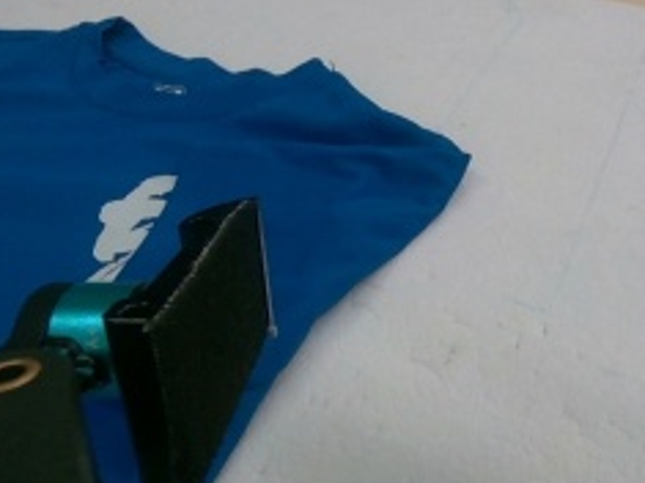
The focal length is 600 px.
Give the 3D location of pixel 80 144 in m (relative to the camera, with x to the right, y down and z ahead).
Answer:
(-0.101, -0.042, 0.272)

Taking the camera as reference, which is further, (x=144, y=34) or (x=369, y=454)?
(x=144, y=34)

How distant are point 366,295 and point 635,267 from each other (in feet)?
0.30

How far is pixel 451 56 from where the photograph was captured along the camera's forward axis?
305 mm

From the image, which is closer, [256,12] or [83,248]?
[83,248]

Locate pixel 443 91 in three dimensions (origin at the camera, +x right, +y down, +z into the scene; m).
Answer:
(0.058, -0.072, 0.279)

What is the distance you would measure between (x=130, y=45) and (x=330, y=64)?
0.357 feet

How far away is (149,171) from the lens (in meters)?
0.25

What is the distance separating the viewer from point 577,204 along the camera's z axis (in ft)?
0.70

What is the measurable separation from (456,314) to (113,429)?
0.334ft

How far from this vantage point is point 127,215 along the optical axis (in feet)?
0.77

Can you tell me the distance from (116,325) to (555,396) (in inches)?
5.02

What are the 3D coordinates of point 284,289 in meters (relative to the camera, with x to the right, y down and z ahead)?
(-0.011, 0.015, 0.193)

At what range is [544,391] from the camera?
0.530 ft

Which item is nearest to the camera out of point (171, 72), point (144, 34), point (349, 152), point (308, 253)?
point (308, 253)

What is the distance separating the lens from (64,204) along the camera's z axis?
242 mm

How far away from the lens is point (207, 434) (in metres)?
0.09

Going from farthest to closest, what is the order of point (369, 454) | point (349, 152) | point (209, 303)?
point (349, 152) → point (369, 454) → point (209, 303)

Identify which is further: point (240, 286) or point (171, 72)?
point (171, 72)

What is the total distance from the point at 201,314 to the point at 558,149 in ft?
0.65

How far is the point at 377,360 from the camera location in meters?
0.18

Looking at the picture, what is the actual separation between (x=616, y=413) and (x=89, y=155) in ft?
0.73

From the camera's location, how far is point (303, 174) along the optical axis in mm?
235
